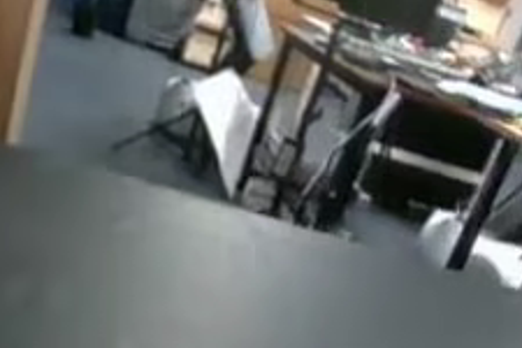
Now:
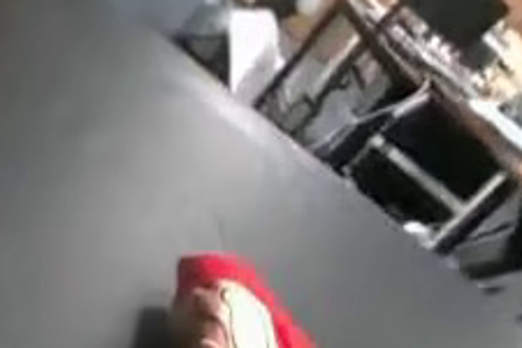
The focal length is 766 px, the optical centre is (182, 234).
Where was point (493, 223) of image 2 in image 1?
[513, 183]
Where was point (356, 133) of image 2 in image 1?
[345, 154]
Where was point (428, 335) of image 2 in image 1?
out of view
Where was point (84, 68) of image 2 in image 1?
[29, 236]
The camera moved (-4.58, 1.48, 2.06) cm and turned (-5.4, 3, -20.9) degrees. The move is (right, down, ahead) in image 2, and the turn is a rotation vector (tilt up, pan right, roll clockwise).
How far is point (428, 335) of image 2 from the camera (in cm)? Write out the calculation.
Same point in image 1: out of view, so can't triangulate
Depth by eye ≈ 47.3 cm
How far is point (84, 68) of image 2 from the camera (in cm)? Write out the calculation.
Same point in image 1: (29, 236)
Lens distortion: small
Without the rotation = (29, 236) rotated by (5.4, -3, 20.9) degrees = (9, 102)
Parallax in x = 9 − 84 = -75 px
Pixels from centre = 9 − 182 = -173 px
Depth = (focal length × move right − pixels from centre × move ahead) / parallax = (766 × (-4.58) − (-173) × 2.06) / (-75) = (-3508.28 − (-356.38)) / (-75) = -3151.9 / (-75) = 42.0 cm
